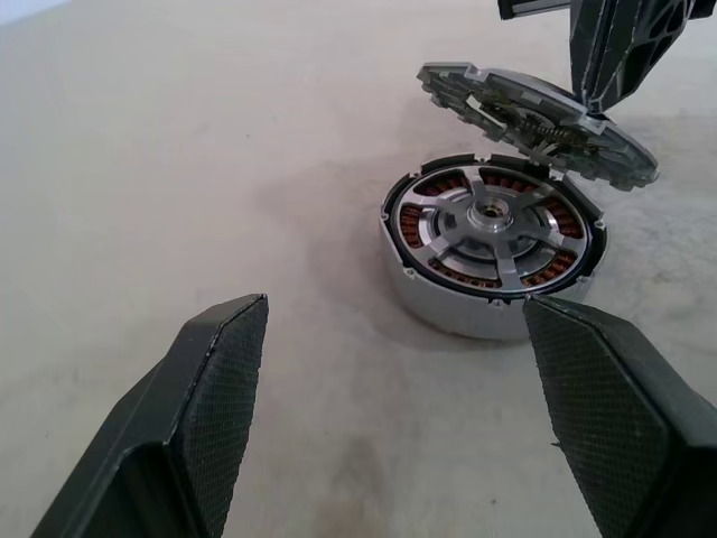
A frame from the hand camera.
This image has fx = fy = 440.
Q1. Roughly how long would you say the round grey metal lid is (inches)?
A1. 3.4 inches

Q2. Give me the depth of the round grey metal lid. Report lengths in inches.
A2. 5.7 inches

